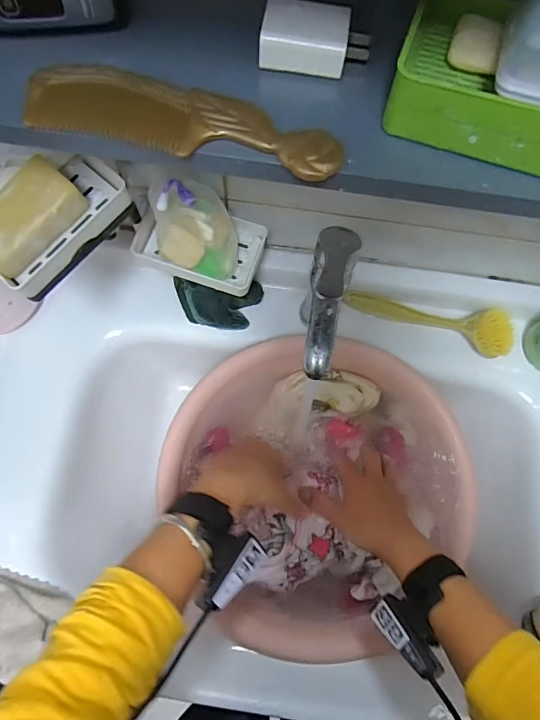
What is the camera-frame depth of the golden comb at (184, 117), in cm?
27.0
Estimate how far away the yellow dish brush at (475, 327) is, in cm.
56.3
